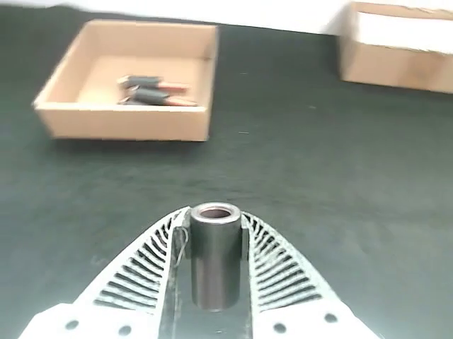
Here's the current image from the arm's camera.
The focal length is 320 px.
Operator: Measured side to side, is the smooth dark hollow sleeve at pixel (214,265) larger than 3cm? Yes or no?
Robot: no
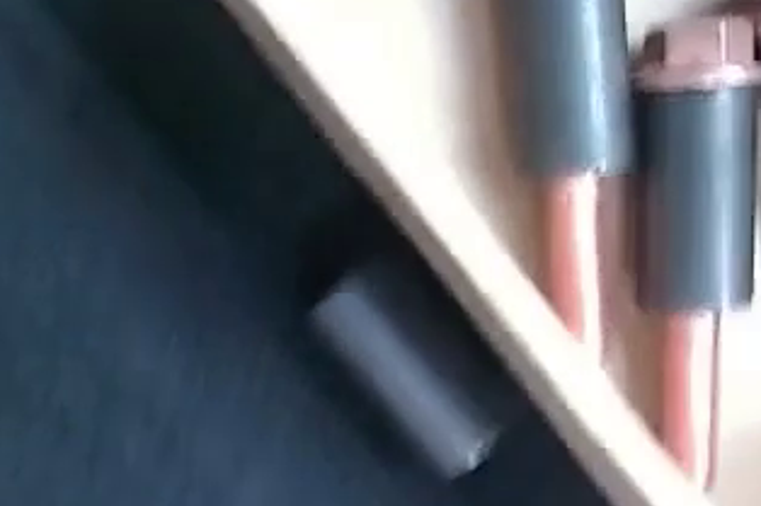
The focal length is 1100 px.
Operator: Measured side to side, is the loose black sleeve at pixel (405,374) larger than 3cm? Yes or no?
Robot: no
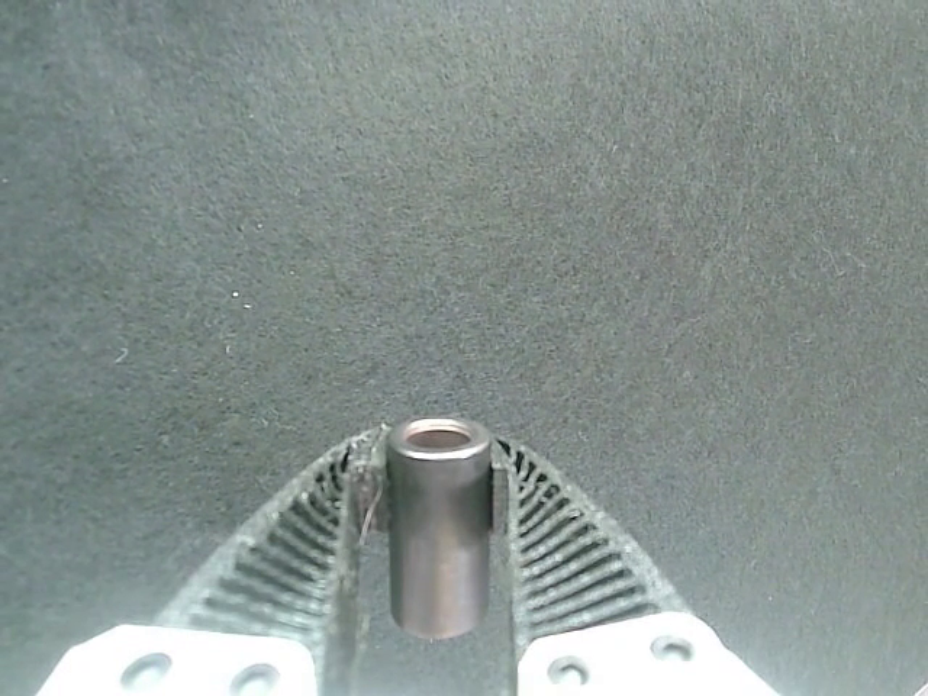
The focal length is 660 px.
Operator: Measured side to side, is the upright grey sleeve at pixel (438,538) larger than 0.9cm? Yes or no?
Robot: yes
